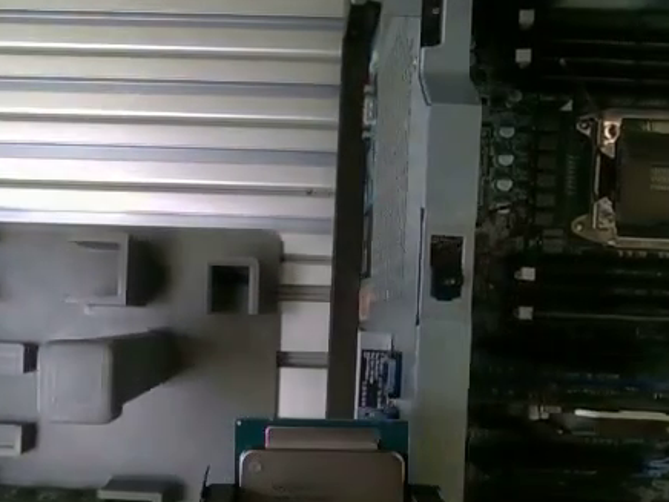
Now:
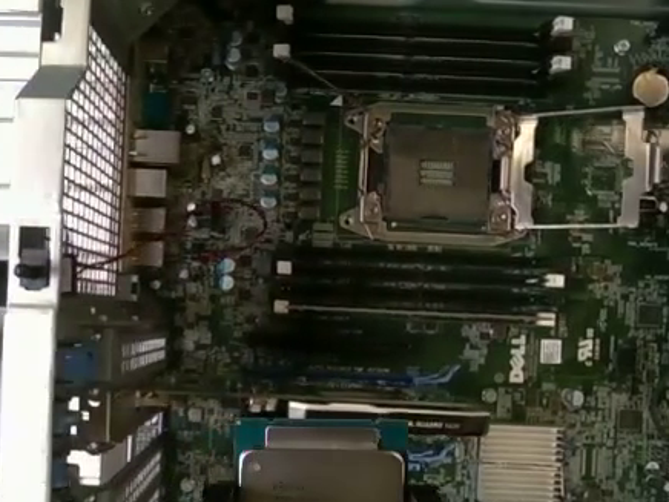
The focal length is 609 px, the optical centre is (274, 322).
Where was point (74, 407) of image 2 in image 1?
hidden
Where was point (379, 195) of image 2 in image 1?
[612, 201]
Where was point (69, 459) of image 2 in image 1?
hidden
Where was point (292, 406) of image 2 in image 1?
[578, 413]
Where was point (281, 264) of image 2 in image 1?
[525, 271]
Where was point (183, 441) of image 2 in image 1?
hidden
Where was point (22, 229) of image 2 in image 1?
[433, 238]
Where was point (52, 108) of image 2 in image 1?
[465, 115]
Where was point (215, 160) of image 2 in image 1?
hidden
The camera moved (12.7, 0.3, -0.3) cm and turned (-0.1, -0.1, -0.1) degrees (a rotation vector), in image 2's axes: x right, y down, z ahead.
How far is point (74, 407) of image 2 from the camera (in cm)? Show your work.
Match in image 1: hidden, so can't triangulate
Estimated depth ≈ 22.8 cm
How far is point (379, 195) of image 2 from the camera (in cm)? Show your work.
Match in image 1: (612, 201)
Lens distortion: small
With the camera's turn undone = (612, 201) rotated by (0.1, 0.1, 0.1) degrees = (614, 200)
Shift in x = 614 − 379 = 235 px
Pixels from centre = 614 − 274 = 340 px
Depth = (focal length × move right − pixels from centre × move ahead) ÷ shift = (609 × 12.7 − 340 × (-0.3)) ÷ 235 = (7734.3 − (-102)) ÷ 235 = 7836.3 ÷ 235 = 33.3 cm
